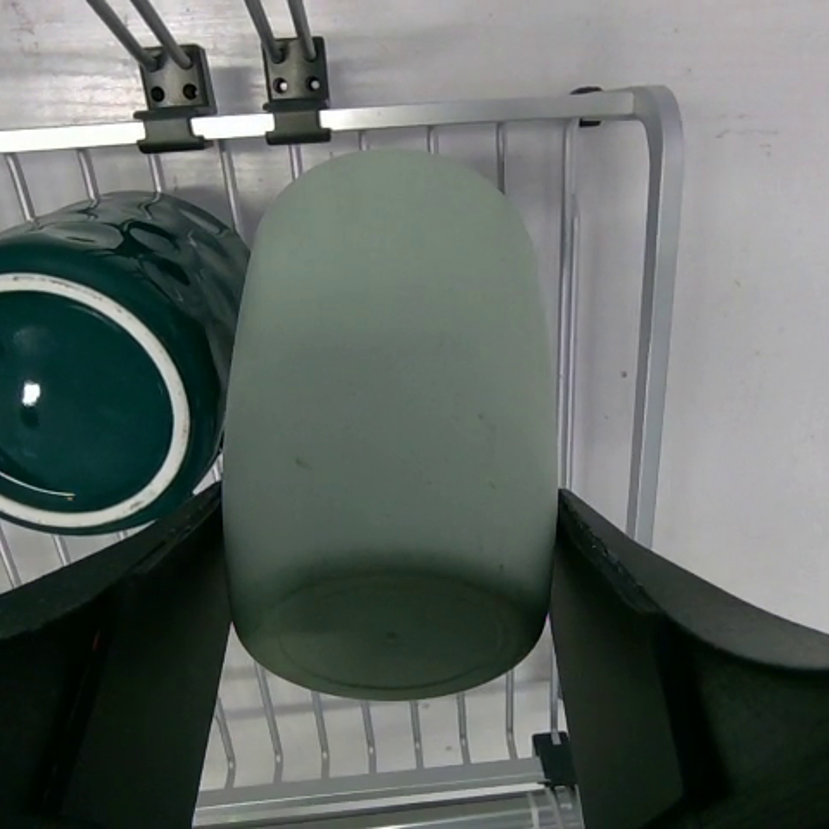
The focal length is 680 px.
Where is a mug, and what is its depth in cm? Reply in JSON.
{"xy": [387, 461], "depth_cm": 10.7}
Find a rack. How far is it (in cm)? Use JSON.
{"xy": [346, 741], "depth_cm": 40.1}
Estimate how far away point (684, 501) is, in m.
0.353
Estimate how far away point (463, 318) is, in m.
0.119
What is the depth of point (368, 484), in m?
0.106
